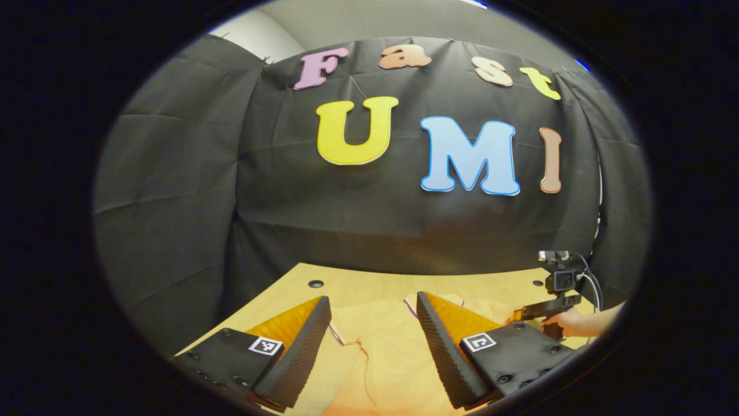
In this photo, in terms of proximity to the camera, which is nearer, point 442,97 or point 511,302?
point 511,302

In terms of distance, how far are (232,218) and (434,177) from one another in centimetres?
102.9

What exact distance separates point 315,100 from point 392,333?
1.093m

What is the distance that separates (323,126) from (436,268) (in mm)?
830

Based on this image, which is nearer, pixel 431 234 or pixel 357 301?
pixel 357 301

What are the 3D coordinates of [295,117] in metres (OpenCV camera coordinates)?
(-0.365, -0.510, 0.783)

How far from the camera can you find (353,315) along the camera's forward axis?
44.8 centimetres

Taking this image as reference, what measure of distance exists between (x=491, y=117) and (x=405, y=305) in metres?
0.880

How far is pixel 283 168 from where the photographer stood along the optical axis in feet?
2.571

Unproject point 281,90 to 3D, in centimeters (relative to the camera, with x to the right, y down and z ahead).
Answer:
(-51.1, -77.6, 79.7)

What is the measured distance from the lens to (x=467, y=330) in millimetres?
75

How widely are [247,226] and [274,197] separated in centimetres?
26.1

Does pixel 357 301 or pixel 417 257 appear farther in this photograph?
pixel 417 257

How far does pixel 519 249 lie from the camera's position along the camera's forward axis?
0.604 m

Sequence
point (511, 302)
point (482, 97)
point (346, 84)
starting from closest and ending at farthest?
point (511, 302), point (482, 97), point (346, 84)

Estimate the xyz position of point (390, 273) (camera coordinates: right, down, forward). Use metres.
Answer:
(0.084, 0.301, 0.716)

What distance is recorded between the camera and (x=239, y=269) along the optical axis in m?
0.843

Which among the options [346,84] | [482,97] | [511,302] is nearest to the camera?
[511,302]

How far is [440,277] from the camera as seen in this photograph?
66.5 centimetres

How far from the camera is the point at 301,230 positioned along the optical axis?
775 millimetres

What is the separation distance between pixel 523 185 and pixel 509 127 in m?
0.283

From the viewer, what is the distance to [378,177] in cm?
70.2

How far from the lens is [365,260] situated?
0.732 m
